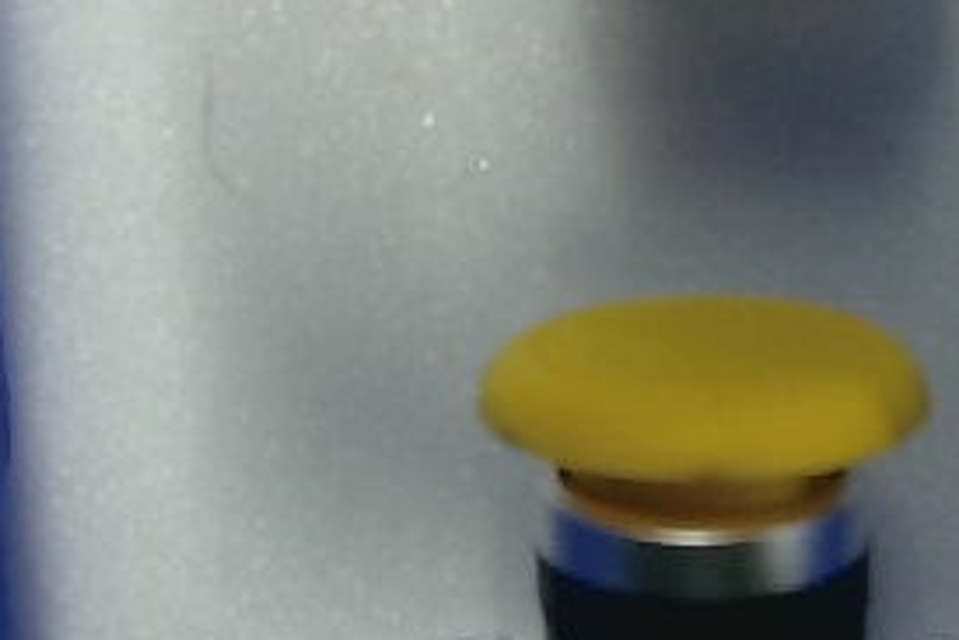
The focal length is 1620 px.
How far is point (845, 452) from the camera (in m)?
0.14
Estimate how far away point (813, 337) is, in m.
0.16
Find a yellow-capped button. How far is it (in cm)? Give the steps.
Pixel: (670, 386)
Opposite edges: (484, 389), (925, 389)
Apparent size = 925 − 484 = 441 px
Actual size ≈ 4.2 cm
Depth = focal length × actual size ÷ apparent size = 1620 × 4.2 ÷ 441 = 15.4 cm
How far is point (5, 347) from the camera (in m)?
0.19
